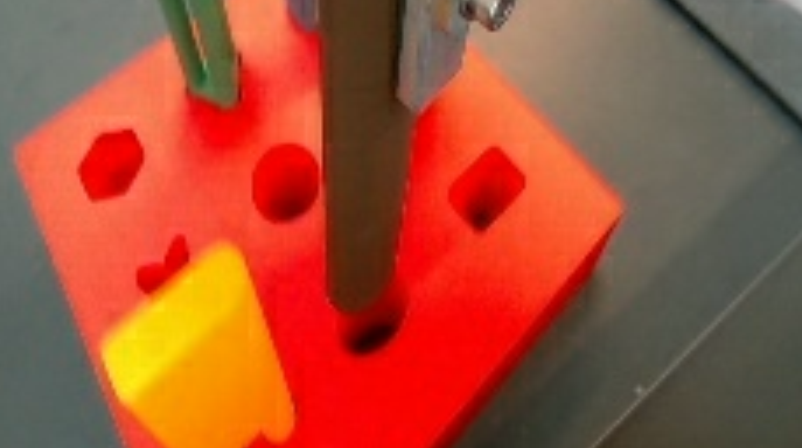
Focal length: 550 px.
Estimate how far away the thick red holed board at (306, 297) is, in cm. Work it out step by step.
Physical size ~ 23.7 cm
Edge pixels: (96, 87), (448, 439)
Size in pixels = sqrt((448 - 96)**2 + (439 - 87)**2) = 498 px
Depth = focal length * physical size / size in pixels = 550 * 23.7 / 498 = 26.2 cm
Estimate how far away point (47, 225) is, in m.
0.277
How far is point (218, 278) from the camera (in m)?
0.146
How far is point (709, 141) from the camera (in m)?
0.338
